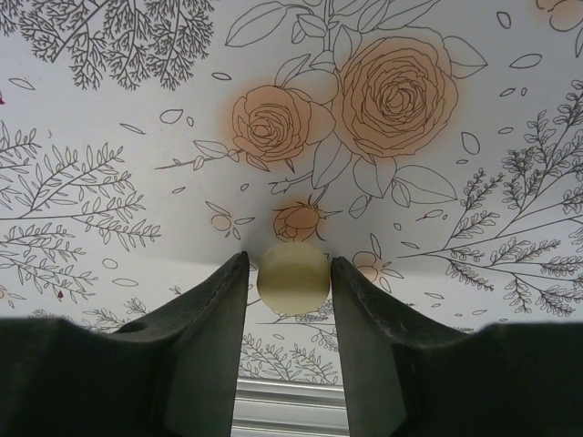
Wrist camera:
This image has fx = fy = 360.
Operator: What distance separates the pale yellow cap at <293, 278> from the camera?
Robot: Approximately 5.5in.
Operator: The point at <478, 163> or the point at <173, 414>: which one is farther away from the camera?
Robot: It's the point at <478, 163>.
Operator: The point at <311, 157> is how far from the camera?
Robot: I'd say 5.0in.
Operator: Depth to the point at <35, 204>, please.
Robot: I'd say 5.5in.
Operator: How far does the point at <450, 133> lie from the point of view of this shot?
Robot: Around 4.7in.
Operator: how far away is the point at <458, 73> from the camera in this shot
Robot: It's roughly 4.3in from the lens.
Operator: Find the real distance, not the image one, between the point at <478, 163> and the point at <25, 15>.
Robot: Approximately 6.0in.
